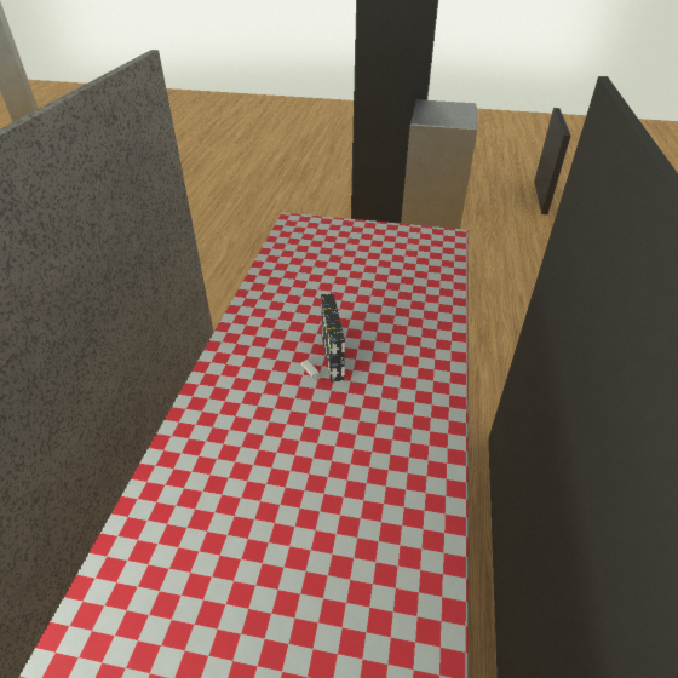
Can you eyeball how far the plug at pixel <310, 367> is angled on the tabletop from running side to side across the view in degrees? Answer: 57
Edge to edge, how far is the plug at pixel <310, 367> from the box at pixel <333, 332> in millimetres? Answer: 15
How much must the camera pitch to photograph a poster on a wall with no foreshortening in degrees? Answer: 41
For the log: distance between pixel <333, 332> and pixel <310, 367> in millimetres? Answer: 108
